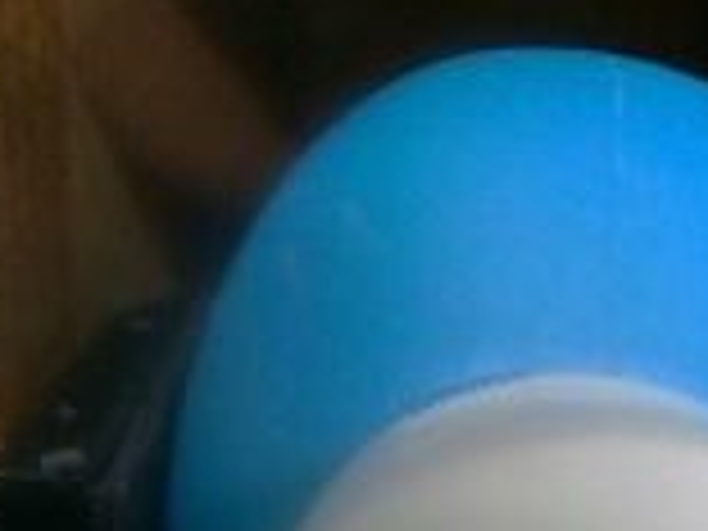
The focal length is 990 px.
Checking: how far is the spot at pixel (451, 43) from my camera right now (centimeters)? 22.4 centimeters
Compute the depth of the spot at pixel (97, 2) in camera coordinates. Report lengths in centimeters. 8.9 centimeters
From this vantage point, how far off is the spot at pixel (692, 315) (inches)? 2.6 inches
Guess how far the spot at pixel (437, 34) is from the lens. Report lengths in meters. 0.225 meters
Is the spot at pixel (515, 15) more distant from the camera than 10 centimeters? yes
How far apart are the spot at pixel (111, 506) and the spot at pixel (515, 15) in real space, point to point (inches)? 7.1 inches
